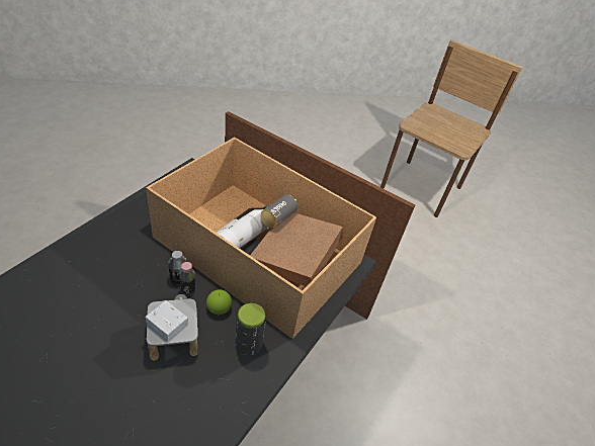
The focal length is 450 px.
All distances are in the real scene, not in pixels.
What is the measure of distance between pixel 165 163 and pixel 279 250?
1.664 metres

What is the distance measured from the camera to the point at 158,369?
3.960 ft

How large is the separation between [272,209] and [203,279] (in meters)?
0.313

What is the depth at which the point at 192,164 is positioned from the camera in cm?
150.8

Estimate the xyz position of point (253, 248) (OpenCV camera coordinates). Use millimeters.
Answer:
(-141, 81, 1443)

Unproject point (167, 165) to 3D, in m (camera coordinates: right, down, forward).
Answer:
(-0.801, -0.355, 2.788)

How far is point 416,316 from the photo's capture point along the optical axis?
220.8cm

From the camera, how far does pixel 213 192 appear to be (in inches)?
66.66

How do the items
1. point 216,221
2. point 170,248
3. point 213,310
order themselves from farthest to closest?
1. point 216,221
2. point 170,248
3. point 213,310

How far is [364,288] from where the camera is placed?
2046mm

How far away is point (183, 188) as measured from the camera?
5.031ft

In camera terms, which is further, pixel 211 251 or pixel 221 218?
pixel 221 218

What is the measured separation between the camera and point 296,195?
1.588 meters

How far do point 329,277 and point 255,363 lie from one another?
318mm

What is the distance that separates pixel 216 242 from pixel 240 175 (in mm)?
481

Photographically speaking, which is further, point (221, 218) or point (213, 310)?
point (221, 218)

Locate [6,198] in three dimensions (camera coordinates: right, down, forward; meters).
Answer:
(-1.552, -0.130, 2.417)

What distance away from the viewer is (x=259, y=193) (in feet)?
5.605

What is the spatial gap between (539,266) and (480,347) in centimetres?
76.3

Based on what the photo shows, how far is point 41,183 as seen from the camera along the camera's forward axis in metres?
2.533

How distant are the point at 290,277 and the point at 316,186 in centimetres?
33.7

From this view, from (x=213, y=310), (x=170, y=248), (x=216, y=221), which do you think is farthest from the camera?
(x=216, y=221)

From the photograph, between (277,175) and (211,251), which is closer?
(211,251)
